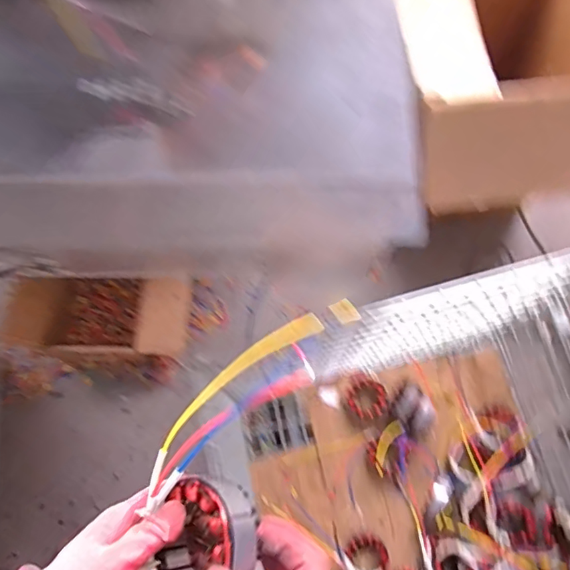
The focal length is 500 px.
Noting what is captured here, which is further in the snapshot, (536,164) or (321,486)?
(321,486)

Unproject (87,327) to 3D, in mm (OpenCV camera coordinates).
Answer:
(-494, 106, 1263)

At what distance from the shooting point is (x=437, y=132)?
88.8cm

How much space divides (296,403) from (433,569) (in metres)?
0.39

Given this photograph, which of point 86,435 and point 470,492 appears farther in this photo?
point 86,435

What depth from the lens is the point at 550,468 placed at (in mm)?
954

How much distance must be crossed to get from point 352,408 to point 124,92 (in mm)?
762

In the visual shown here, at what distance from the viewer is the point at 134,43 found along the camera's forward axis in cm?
51.5

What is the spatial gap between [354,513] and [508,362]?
44.0cm

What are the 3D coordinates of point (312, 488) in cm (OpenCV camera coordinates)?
(5.5, 41.5, 103.2)

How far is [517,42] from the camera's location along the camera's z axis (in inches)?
45.77

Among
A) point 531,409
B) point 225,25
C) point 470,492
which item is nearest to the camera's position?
point 225,25

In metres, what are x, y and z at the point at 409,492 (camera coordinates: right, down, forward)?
(0.247, 0.412, 1.002)

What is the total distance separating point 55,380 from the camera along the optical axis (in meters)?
1.26

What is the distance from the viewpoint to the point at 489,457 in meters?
0.94

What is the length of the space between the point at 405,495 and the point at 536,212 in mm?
788

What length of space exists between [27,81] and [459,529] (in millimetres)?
996

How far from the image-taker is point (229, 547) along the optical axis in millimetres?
324

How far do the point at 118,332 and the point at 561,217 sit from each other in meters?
1.16

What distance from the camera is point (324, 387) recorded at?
1.07 m

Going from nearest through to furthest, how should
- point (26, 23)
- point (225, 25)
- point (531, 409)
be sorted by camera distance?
point (225, 25) → point (26, 23) → point (531, 409)

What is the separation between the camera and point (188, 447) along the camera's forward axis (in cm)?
35.4

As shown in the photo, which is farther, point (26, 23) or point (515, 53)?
point (515, 53)
